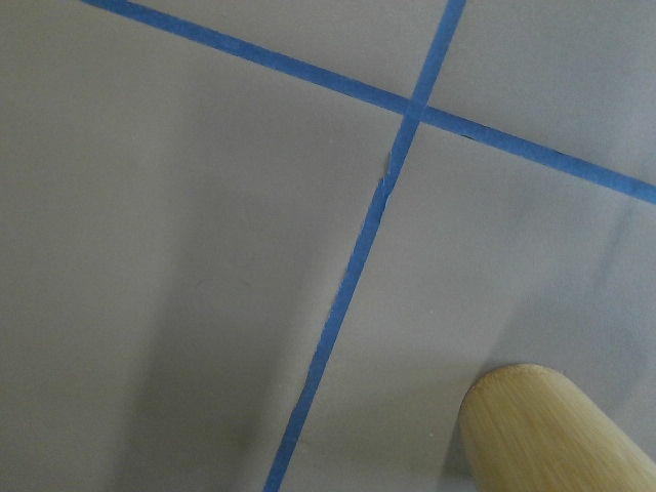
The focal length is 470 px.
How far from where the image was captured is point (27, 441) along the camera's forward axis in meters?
0.33

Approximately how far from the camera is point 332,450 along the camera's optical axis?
1.029 feet

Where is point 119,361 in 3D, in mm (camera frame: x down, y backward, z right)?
(79, -319, -141)

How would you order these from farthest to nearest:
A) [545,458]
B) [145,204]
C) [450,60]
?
1. [145,204]
2. [450,60]
3. [545,458]

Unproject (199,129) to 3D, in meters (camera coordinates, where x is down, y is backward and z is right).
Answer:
(-0.072, -0.298, -0.082)

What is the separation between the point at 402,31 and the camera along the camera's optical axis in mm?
282

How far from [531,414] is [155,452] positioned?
9.59 inches

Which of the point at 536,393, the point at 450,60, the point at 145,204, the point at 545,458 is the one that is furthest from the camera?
the point at 145,204

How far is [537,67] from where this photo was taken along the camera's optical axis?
278mm

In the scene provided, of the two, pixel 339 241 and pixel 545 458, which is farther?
pixel 339 241

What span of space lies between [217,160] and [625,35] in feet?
0.83

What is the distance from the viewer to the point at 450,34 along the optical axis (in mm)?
280

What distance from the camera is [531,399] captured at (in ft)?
0.83

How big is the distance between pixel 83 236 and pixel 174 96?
11.0cm

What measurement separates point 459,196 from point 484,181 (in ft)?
0.06

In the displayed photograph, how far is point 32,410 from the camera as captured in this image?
12.92 inches

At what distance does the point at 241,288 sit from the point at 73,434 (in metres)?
0.16

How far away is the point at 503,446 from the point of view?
232 mm

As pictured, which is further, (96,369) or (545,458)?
(96,369)

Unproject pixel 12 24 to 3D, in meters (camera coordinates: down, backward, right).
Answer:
(-0.141, -0.300, -0.202)

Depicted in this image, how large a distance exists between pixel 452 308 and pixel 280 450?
0.15m

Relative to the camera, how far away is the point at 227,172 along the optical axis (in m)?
0.30

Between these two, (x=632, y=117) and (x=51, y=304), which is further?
(x=51, y=304)
